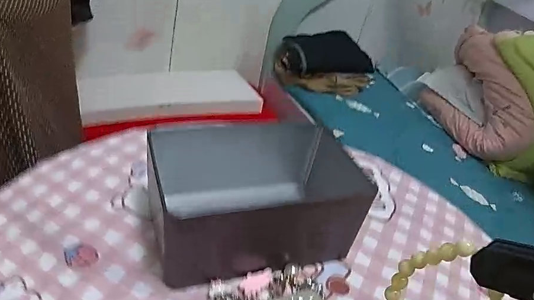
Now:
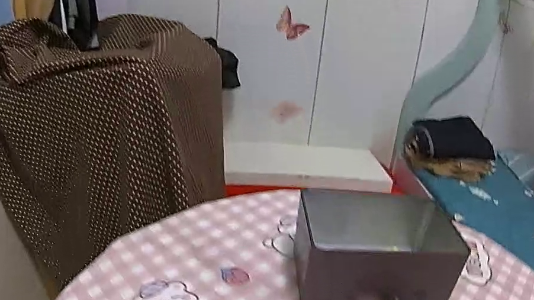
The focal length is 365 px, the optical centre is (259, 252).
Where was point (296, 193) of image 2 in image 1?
[149, 131]
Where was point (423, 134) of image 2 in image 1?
[294, 50]
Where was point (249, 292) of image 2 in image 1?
[100, 276]
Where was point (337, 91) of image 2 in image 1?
[199, 12]
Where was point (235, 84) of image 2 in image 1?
[88, 16]
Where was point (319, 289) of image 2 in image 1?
[183, 261]
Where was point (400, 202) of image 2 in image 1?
[277, 134]
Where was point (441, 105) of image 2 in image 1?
[313, 20]
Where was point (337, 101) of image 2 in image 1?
[199, 23]
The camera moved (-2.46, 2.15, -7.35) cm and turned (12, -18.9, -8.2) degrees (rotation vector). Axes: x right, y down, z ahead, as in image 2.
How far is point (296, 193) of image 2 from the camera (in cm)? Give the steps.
In image 1: (149, 131)
Lens distortion: too large to triangulate
Depth ≈ 46.6 cm
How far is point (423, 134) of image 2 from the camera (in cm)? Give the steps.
In image 1: (294, 50)
Lens distortion: too large to triangulate
Depth ≈ 119.3 cm
